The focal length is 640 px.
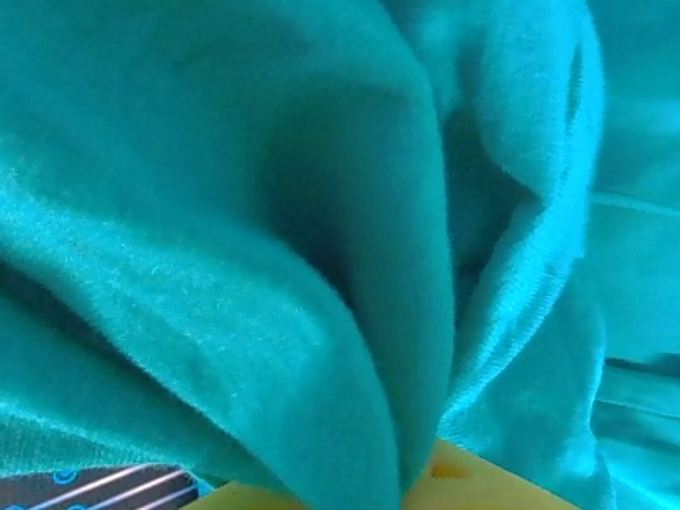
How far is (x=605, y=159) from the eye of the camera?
0.181 meters

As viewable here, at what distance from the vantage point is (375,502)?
6.5cm

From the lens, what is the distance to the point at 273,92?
0.262 feet

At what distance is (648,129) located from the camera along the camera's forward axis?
0.564ft

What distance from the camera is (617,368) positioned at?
0.633ft

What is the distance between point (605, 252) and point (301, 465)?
0.149 meters

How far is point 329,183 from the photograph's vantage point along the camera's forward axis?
7.9 centimetres

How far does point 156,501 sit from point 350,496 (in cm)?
51.2

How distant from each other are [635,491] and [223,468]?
16.6 centimetres

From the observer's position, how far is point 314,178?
80 mm

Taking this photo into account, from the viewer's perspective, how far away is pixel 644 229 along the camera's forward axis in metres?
0.181

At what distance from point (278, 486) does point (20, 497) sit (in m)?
0.460

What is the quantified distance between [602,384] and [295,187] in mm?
151

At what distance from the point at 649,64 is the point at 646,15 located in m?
0.014

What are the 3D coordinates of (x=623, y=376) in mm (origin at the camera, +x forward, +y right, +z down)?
(190, 87, 37)

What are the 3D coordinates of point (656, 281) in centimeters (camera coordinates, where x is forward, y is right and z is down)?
(18.1, 9.3, 0.8)

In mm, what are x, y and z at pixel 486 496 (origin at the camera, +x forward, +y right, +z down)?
(73, 17, 28)

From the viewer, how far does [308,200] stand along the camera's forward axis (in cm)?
8.0
